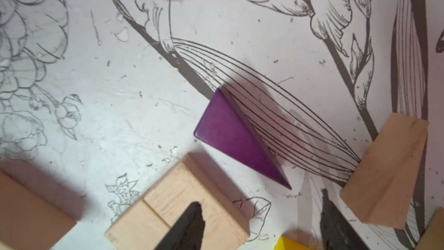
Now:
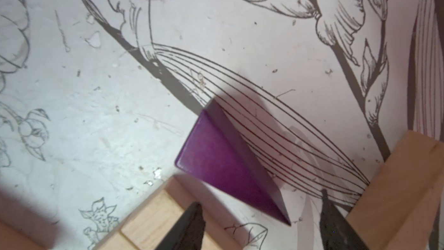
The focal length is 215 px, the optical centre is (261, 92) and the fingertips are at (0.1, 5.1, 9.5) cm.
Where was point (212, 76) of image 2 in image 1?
[222, 65]
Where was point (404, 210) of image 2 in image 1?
[388, 177]
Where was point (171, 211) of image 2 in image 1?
[188, 181]
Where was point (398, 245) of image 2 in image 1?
[384, 208]
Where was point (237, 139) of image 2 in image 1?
[244, 118]
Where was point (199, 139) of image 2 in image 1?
[214, 112]
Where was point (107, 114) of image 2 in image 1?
[132, 99]
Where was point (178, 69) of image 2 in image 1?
[193, 60]
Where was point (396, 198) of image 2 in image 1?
[382, 169]
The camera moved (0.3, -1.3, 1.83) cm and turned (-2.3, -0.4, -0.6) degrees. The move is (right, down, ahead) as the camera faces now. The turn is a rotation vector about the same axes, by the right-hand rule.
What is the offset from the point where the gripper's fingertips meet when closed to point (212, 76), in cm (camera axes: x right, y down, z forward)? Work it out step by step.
Same point in image 1: (222, 65)
Lens distortion: small
Corrected for the turn = (222, 65) rotated by (2.3, 0.4, 0.6) degrees = (224, 56)
Parallax in y = 56 − 76 = -20 px
Pixels from centre = 56 − 92 = -36 px
Depth = (focal length × move down − pixels from centre × move ahead) / parallax = (215 × (-1.3) − (-36) × 1.83) / (-20) = (-279.5 − (-65.88)) / (-20) = -213.62 / (-20) = 10.7 cm
Right of the camera = (x − centre x) × depth / focal length = (212 − 261) × 10.7 / 215 = -2.4 cm
Down from the camera = (y − centre y) × depth / focal length = (76 − 92) × 10.7 / 215 = -0.8 cm
Offset = (right, down, depth) − fingertips = (-2.4, -0.8, 10.7) − (0.1, 5.1, 9.5) = (-2.5, -5.9, 1.2) cm
Between the fingers? no
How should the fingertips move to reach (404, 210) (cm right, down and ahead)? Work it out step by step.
Same point in image 1: (388, 177)
Lens distortion: small
Corrected for the turn = (388, 177) rotated by (2.3, 0.4, 0.6) degrees = (387, 169)
Parallax in y = 169 − 210 = -41 px
Pixels from centre = 169 − 92 = 77 px
Depth = (focal length × move down − pixels from centre × move ahead) / parallax = (215 × (-1.3) − 77 × 1.83) / (-41) = (-279.5 − 140.91) / (-41) = -420.41 / (-41) = 10.3 cm
Right of the camera ≈ 6.9 cm
Down from the camera ≈ 5.3 cm
Offset = (right, down, depth) − fingertips = (6.9, 5.3, 10.3) − (0.1, 5.1, 9.5) = (6.8, 0.2, 0.8) cm
Between the fingers? no
